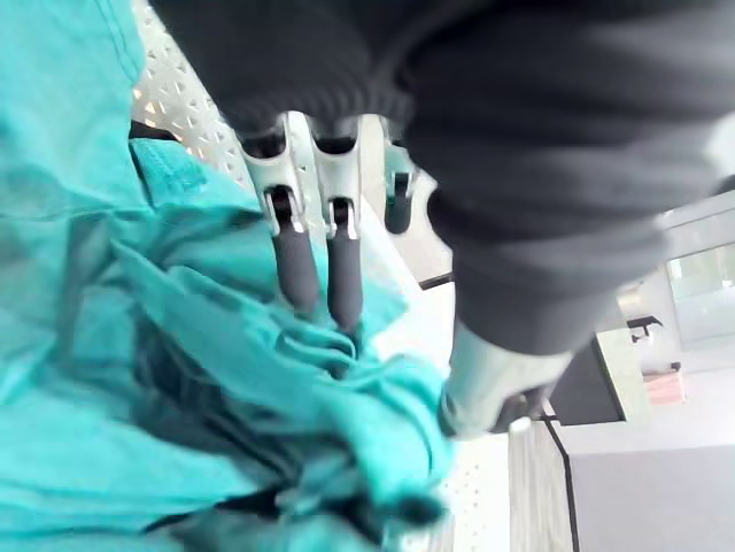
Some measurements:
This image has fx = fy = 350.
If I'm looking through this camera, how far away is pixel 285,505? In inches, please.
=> 4.6 in
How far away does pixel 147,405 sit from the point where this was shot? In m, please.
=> 0.135 m
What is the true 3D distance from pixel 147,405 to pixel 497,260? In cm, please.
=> 14.3 cm
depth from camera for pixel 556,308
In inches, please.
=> 2.6 in
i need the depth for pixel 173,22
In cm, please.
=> 6.5 cm
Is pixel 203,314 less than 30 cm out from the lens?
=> Yes
